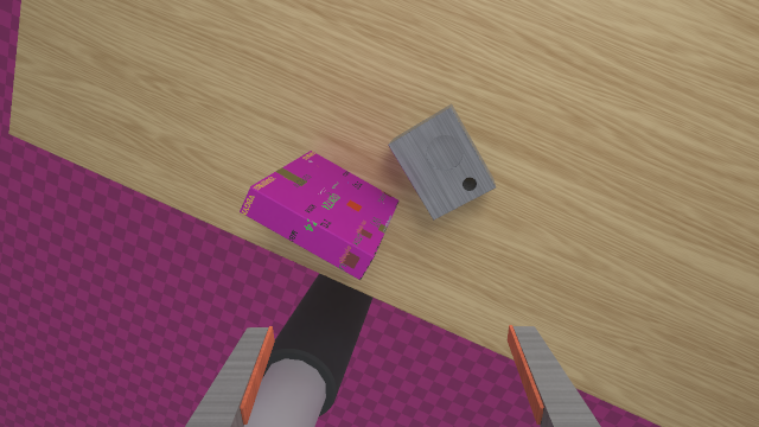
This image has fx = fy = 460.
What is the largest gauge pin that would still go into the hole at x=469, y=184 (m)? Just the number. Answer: 0.01
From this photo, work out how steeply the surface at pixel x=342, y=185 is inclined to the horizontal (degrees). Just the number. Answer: 90
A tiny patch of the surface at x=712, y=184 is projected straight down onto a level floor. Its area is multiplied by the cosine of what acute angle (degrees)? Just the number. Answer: 0
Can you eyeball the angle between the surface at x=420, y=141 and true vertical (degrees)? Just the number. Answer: 89
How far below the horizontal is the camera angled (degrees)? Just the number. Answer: 69
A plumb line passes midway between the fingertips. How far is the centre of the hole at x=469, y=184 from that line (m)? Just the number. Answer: 0.03
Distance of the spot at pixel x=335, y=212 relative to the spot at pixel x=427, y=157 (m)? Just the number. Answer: 0.10
